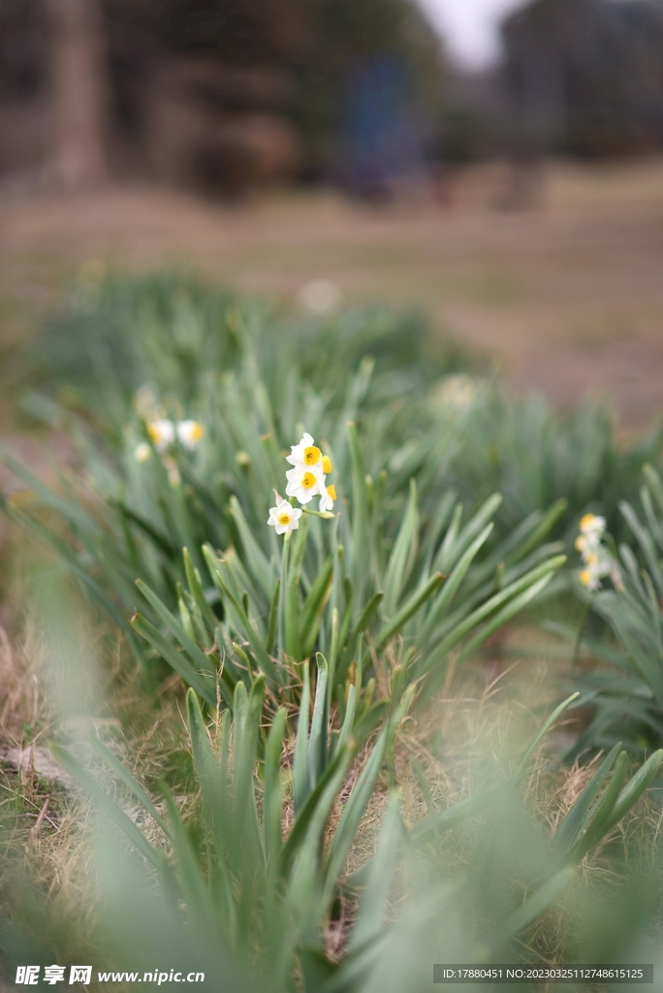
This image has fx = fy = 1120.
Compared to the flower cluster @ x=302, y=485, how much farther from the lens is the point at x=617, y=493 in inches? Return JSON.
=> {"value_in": 18.1}
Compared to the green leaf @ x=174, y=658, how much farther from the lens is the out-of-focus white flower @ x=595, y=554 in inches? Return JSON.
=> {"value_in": 7.2}
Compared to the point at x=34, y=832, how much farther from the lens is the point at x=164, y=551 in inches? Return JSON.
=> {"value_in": 10.4}
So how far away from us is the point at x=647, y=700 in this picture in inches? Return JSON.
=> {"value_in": 40.4}
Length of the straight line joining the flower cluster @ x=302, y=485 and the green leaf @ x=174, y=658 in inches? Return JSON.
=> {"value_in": 7.4}
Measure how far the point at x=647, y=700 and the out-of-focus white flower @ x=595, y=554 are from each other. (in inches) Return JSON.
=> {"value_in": 6.4}
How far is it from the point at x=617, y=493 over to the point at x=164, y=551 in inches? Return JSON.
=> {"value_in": 22.0}
